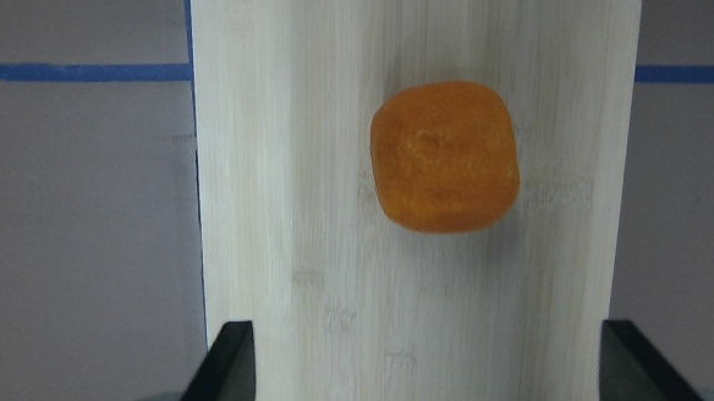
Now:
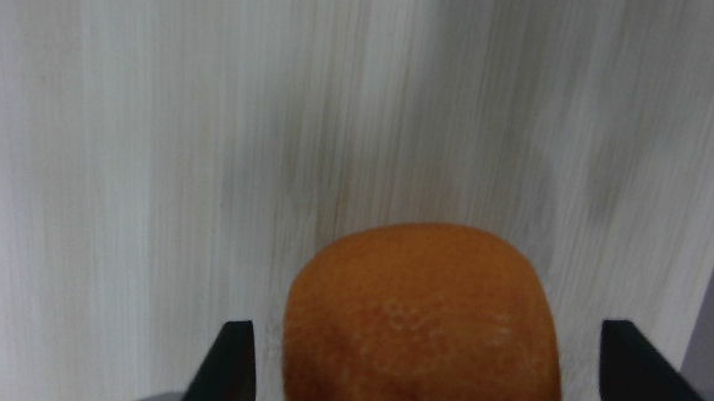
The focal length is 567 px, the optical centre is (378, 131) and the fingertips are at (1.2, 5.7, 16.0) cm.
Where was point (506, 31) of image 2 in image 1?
out of view
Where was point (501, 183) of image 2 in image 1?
[488, 70]
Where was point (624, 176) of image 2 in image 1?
[561, 60]
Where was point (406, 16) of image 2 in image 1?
out of view
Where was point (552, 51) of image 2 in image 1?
out of view
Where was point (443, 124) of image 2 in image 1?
[449, 36]
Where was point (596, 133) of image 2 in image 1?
[539, 36]
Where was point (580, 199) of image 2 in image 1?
[536, 77]
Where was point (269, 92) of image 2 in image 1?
[352, 26]
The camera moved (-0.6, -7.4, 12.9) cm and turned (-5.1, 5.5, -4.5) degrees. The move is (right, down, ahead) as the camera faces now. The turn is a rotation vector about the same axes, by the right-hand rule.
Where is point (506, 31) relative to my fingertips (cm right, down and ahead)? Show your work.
In image 1: out of view, so can't triangulate
Depth by eye ≈ 16.6 cm
Right of the camera = (x − centre x) × depth ÷ focal length = (506 − 378) × 16.6 ÷ 567 = 3.7 cm
Down from the camera = (y − centre y) × depth ÷ focal length = (31 − 131) × 16.6 ÷ 567 = -2.9 cm
Offset = (right, down, depth) − fingertips = (3.7, -2.9, 16.6) − (1.2, 5.7, 16.0) = (2.5, -8.6, 0.6) cm
Would closing now pinch that exact spot? no
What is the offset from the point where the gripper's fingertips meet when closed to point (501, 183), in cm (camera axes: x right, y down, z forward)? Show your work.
In image 1: (488, 70)
Lens distortion: small
With the camera's turn undone = (488, 70) rotated by (5.1, -5.5, 4.5) degrees = (440, 26)
Shift in y = 26 − 183 = -157 px
Pixels from centre = 26 − 131 = -105 px
Depth = (focal length × move down − pixels from centre × move ahead) ÷ shift = (567 × (-7.4) − (-105) × 12.9) ÷ (-157) = (-4195.8 − (-1354.5)) ÷ (-157) = -2841.3 ÷ (-157) = 18.1 cm
Right of the camera = (x − centre x) × depth ÷ focal length = (501 − 378) × 18.1 ÷ 567 = 3.9 cm
Down from the camera = (y − centre y) × depth ÷ focal length = (183 − 131) × 18.1 ÷ 567 = 1.7 cm
Offset = (right, down, depth) − fingertips = (3.9, 1.7, 18.1) − (1.2, 5.7, 16.0) = (2.7, -4.0, 2.1) cm
Would closing now pinch that exact spot? no
